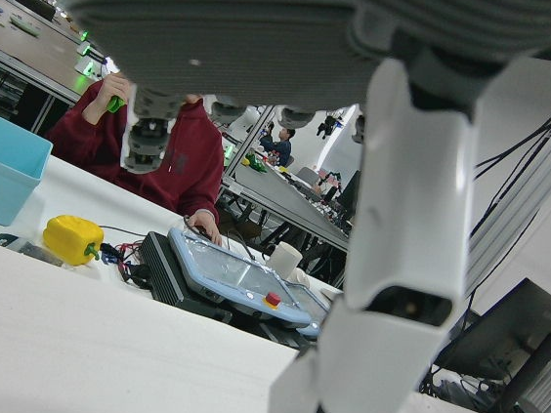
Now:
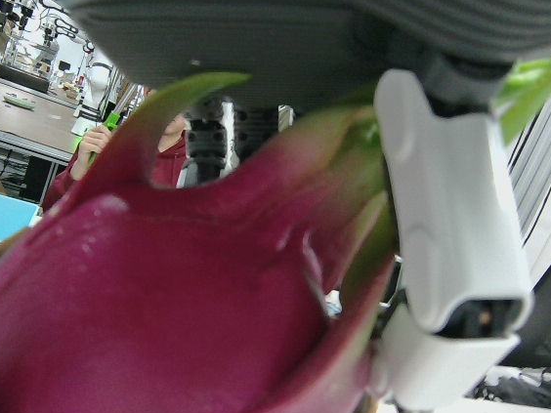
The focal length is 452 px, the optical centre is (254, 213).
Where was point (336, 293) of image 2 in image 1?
hidden
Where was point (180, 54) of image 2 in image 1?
on the gripper
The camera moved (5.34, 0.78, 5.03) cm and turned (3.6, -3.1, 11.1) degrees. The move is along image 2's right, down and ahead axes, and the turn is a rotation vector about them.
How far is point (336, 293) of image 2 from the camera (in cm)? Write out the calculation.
Same point in image 1: hidden, so can't triangulate
Depth ~ 11.0 cm
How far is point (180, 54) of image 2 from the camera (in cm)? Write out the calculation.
Same point in image 1: it moves with the camera, so can't triangulate
Depth ~ 9.3 cm
